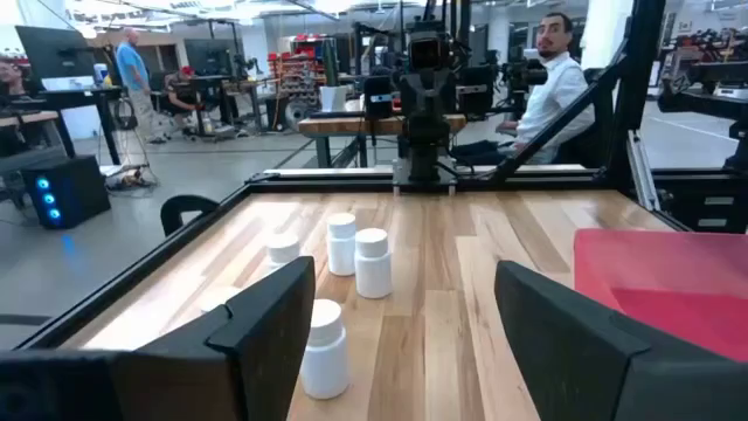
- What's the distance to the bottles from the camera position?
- around 16 inches
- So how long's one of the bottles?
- around 3 inches
